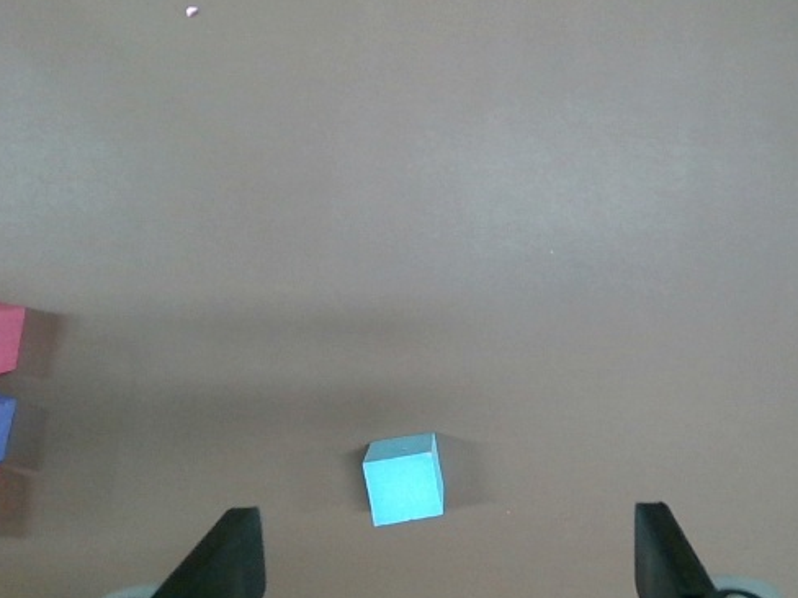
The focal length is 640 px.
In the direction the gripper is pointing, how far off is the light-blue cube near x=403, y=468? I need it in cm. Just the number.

37.1

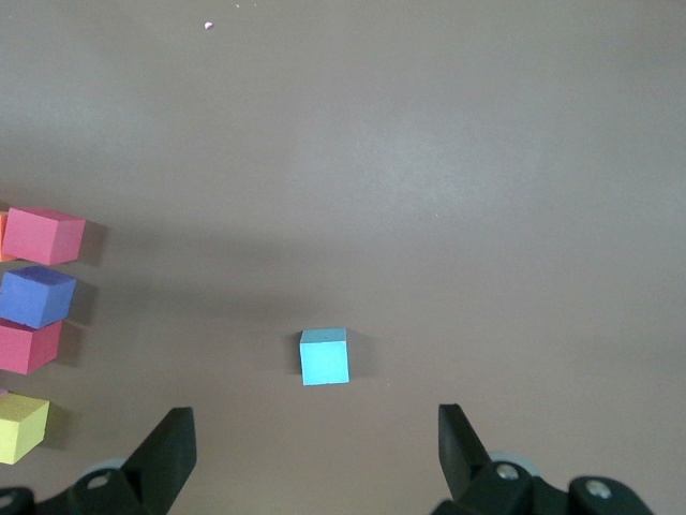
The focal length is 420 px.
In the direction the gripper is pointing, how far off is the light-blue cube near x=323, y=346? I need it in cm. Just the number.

37.0

